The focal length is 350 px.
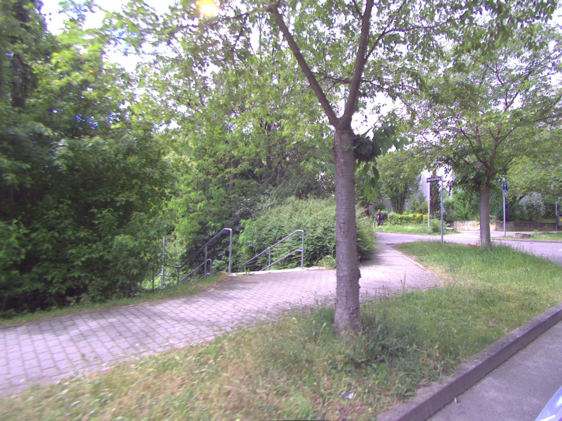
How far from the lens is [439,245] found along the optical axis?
1252 cm

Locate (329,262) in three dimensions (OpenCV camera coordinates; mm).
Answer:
(1269, 1282, 8935)

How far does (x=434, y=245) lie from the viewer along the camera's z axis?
11.3 meters

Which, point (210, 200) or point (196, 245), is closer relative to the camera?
point (210, 200)

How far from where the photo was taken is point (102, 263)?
21.9 feet

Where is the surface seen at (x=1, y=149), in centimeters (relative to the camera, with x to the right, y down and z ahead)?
(-417, -88, 544)

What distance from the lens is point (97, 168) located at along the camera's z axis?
6591 mm

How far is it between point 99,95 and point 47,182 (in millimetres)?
3432

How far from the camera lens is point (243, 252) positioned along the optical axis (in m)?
13.7

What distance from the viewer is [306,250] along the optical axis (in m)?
9.38

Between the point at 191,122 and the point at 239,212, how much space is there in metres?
10.1

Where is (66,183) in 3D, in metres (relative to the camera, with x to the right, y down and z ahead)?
(-3.65, -0.45, 6.16)

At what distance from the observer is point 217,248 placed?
49.0ft

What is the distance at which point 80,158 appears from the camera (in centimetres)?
568

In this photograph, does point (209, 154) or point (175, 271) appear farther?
point (175, 271)

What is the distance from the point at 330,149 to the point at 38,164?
15.7ft

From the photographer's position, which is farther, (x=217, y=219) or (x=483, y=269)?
(x=217, y=219)

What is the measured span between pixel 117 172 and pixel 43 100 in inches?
60.3

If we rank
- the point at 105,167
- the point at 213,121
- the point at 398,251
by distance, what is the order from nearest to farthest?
the point at 213,121, the point at 105,167, the point at 398,251

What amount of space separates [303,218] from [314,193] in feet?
5.27

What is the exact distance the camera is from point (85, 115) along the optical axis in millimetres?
6593

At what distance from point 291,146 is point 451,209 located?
27396 mm

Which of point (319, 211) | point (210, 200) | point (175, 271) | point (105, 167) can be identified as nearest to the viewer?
point (105, 167)
